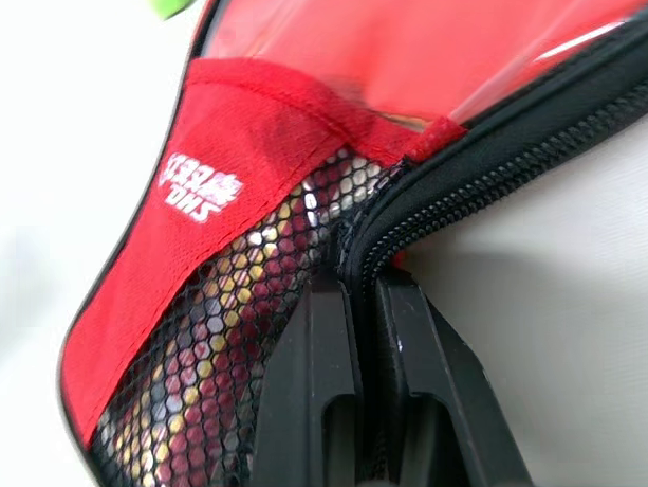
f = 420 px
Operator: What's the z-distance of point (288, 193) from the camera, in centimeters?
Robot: about 9.5 centimeters
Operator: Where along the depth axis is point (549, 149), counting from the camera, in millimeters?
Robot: about 72 millimeters
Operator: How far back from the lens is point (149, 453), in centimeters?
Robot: about 10.0 centimeters
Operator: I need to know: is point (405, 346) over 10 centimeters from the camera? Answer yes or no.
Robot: no
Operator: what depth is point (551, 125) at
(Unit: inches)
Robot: about 2.8 inches
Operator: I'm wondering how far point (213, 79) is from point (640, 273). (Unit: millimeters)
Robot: about 114 millimeters
